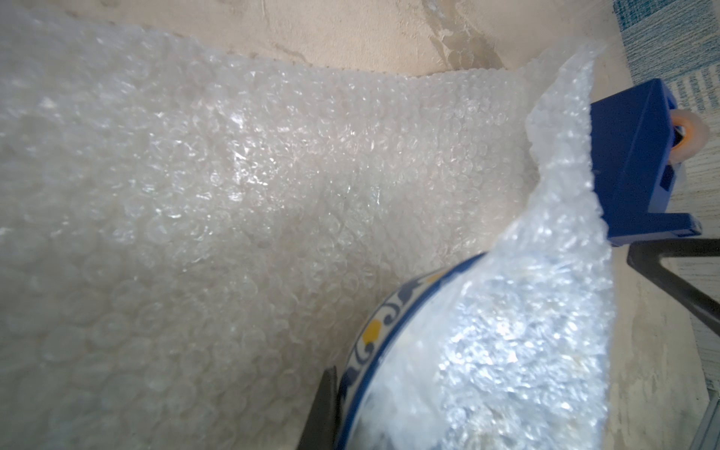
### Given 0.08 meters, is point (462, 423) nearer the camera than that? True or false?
false

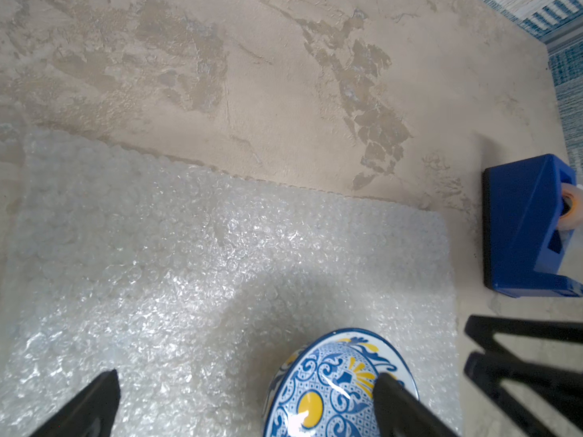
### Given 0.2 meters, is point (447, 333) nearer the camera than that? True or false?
false

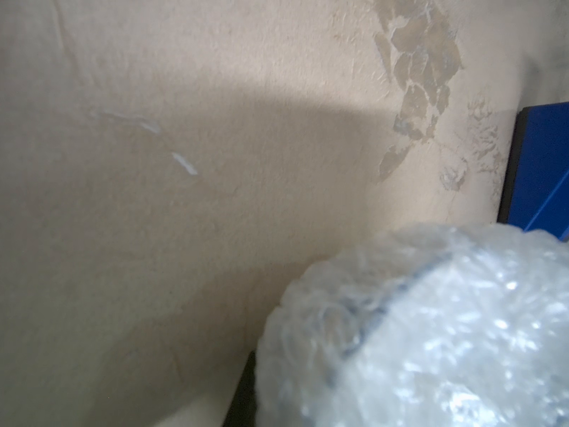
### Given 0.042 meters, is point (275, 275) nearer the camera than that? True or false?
false

